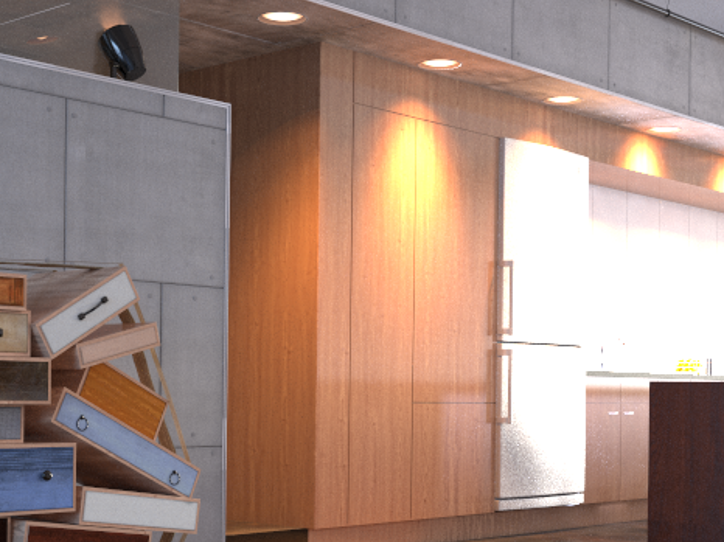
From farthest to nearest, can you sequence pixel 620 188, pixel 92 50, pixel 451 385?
pixel 620 188
pixel 451 385
pixel 92 50

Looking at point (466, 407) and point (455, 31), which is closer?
point (455, 31)

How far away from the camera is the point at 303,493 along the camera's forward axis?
283 inches

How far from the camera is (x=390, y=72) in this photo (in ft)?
25.4

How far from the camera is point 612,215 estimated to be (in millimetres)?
10505

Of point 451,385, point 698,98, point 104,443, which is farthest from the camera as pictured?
point 698,98

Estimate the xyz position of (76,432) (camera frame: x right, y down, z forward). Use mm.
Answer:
(-948, 536, 4516)

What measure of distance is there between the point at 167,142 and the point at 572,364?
393 cm

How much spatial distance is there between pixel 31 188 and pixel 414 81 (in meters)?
3.11

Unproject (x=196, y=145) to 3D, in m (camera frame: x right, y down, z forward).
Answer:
(-0.72, -0.54, 5.98)

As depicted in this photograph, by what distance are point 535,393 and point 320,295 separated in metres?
1.96

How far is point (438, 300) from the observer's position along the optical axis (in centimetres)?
799

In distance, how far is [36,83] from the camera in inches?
212

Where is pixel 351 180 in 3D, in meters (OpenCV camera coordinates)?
(-0.06, -0.48, 7.48)

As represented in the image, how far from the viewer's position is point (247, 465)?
7469 mm

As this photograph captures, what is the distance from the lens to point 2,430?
4.34 metres

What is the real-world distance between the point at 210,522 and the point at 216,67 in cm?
297

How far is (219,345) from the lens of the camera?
6018 millimetres

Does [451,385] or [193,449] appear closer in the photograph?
[193,449]

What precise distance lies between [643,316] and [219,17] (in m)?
5.54

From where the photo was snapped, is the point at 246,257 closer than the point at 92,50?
No

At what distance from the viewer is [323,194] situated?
7295 mm

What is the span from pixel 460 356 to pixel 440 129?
1.32 metres
